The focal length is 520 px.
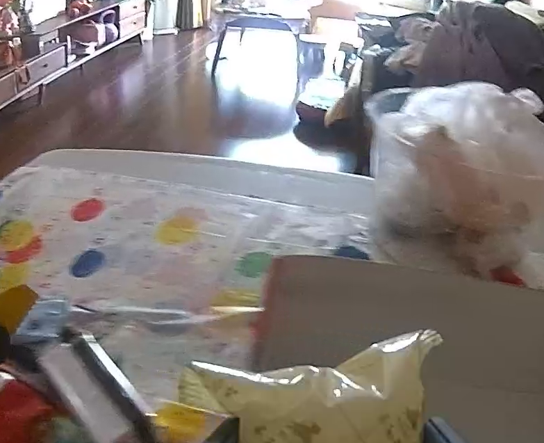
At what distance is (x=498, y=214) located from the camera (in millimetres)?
466

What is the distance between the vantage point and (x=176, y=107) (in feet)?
10.197

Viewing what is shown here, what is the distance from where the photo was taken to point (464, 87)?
1.520 ft

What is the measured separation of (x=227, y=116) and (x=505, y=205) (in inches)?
104.05

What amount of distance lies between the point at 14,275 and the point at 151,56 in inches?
156.93

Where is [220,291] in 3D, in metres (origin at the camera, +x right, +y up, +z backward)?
(-0.050, -0.066, -0.493)

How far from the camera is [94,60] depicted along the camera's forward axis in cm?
399.4

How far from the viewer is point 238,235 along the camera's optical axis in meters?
0.571

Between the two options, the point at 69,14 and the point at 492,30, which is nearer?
the point at 492,30

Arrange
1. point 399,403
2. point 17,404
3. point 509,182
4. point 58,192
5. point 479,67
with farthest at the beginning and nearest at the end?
point 479,67 > point 58,192 > point 509,182 > point 17,404 > point 399,403

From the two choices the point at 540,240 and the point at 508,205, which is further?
the point at 540,240

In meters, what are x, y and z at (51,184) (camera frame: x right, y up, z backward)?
(-0.302, 0.059, -0.663)

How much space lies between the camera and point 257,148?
2.619 m

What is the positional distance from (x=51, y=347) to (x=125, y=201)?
10.36 inches

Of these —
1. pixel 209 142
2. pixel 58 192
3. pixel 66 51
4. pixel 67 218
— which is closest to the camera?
pixel 67 218

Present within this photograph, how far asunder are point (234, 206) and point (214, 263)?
0.116 meters

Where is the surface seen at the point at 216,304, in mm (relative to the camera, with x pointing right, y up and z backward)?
(-52, -76, -475)

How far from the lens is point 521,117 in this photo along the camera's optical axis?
1.489 feet

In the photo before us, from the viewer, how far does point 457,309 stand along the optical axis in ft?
1.183

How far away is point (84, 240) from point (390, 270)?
356mm

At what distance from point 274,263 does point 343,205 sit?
0.297m

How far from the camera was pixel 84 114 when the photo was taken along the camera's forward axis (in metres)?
3.022

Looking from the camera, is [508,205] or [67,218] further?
[67,218]
